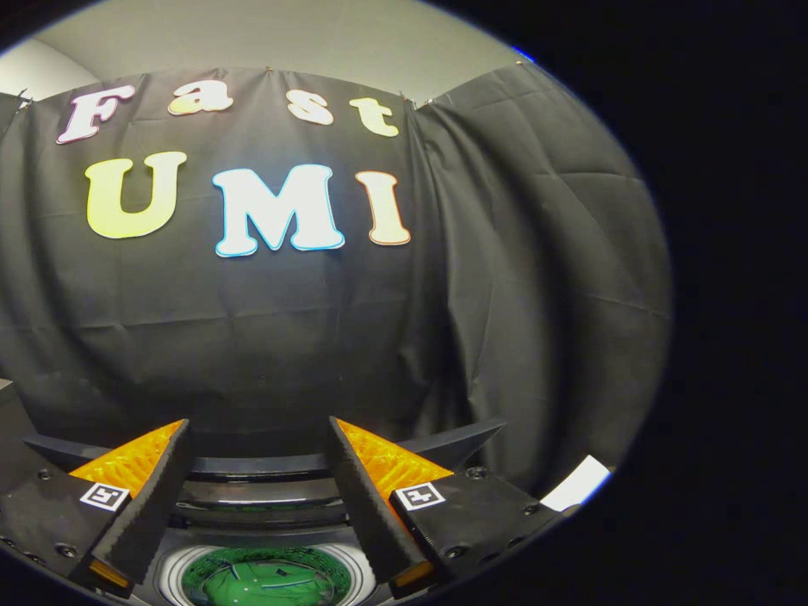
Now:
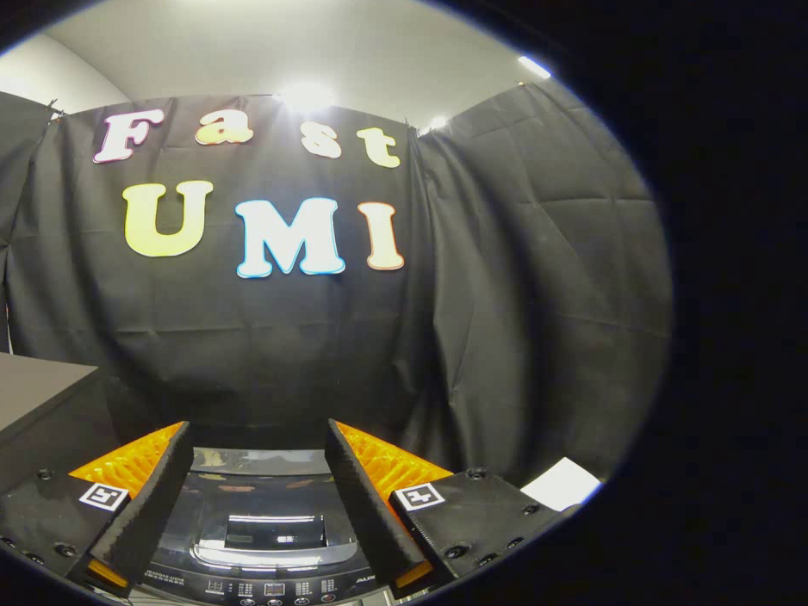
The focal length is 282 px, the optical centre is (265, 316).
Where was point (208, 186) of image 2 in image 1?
[181, 156]
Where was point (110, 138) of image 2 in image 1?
[76, 117]
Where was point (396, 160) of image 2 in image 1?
[394, 130]
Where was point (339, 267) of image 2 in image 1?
[338, 241]
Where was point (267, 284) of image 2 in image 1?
[252, 264]
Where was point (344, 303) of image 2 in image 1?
[345, 284]
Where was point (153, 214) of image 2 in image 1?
[118, 191]
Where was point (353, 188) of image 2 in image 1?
[349, 156]
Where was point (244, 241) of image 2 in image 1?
[223, 215]
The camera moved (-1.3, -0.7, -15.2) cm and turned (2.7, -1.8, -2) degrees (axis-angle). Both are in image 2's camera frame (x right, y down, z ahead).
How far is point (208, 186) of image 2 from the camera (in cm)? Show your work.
In image 1: (181, 156)
Lens distortion: too large to triangulate
Depth ≈ 90.9 cm
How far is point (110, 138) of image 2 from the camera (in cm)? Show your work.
In image 1: (76, 117)
Lens distortion: too large to triangulate
Depth ≈ 79.6 cm
